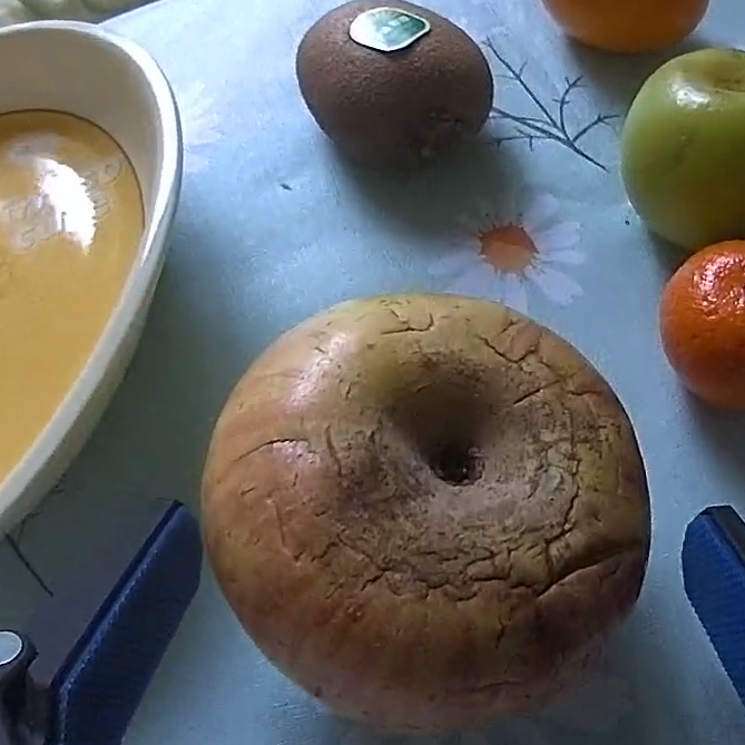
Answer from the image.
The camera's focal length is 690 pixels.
Q: Which is smaller in the real world: the mandarin seen at [738, 322] or the kiwi seen at [393, 84]?
A: The mandarin
Q: Is the green apple seen at [723, 146] sitting left or right of the kiwi seen at [393, 84] in the photo?
A: Right
Q: When the kiwi seen at [393, 84] is moved over to the wrinkled apple seen at [424, 508], does it end up farther from the camera or closer to it?
A: Closer
Q: Does the wrinkled apple seen at [424, 508] lie farther from the camera than the mandarin seen at [738, 322], or closer to it?
A: Closer
Q: Is the green apple seen at [723, 146] found to the left or right of the wrinkled apple seen at [424, 508] in this wrist-cam image?
A: Right
Q: From the camera's view, to reach the mandarin seen at [738, 322], which way must the kiwi seen at [393, 84] travel horizontally?
A: Right
Q: In screen terms, is the mandarin seen at [738, 322] up or down from the green apple seen at [723, 146]?
A: Down
Q: With the camera as the reference point, is the wrinkled apple seen at [424, 508] farther or closer than the green apple seen at [723, 146]?
A: Closer
